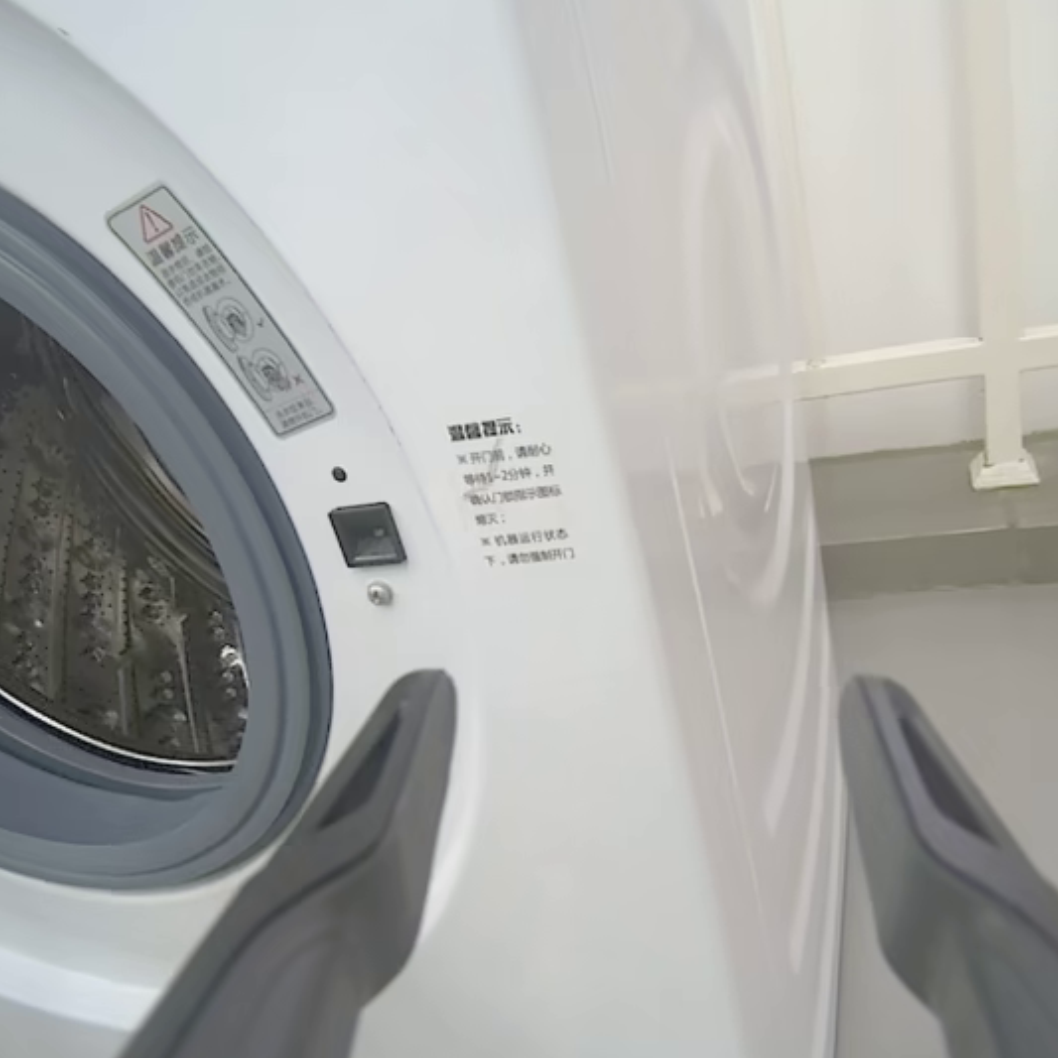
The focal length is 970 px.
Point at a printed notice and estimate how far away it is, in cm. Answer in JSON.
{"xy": [155, 229], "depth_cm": 28.2}
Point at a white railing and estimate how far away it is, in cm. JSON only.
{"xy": [906, 368], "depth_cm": 100.0}
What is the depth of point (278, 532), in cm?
32.9
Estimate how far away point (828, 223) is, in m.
1.001
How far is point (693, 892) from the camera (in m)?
0.335
